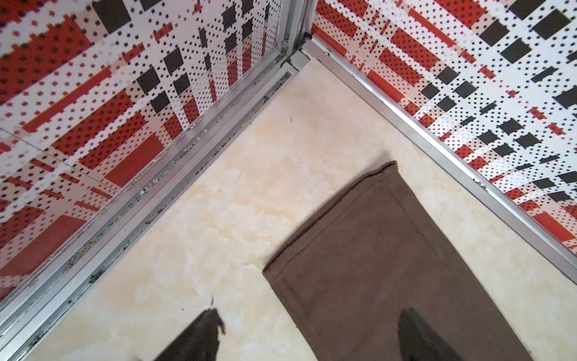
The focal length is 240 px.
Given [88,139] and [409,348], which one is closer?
[409,348]

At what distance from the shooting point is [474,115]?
0.336 meters

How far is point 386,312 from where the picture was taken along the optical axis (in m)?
0.281

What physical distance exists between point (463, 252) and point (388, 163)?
0.156 meters

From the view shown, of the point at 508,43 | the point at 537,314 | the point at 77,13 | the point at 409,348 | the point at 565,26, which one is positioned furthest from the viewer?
the point at 537,314

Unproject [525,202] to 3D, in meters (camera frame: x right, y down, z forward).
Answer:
(0.402, 0.035, 0.379)

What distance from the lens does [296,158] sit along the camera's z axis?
0.316 metres

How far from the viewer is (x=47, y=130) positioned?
0.195 m

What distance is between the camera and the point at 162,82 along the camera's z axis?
0.853 ft

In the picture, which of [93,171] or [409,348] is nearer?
[409,348]

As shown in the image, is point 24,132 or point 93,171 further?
point 93,171

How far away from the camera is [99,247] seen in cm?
28.2

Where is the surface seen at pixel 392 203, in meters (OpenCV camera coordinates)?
(0.142, 0.030, 0.320)

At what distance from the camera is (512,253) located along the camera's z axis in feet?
1.092

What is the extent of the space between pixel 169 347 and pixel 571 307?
0.538 metres

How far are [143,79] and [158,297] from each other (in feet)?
0.644

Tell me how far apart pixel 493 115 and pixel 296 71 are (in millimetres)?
286

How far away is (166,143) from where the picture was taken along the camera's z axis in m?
0.334

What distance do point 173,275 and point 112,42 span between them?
198 millimetres

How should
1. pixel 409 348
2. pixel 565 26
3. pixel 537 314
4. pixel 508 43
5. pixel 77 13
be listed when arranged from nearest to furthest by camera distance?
pixel 409 348 → pixel 77 13 → pixel 565 26 → pixel 508 43 → pixel 537 314

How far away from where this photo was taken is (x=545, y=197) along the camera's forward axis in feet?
1.168

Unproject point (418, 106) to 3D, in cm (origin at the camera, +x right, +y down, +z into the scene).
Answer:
(21.2, -11.2, 38.1)

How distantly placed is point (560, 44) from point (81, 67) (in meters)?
0.425
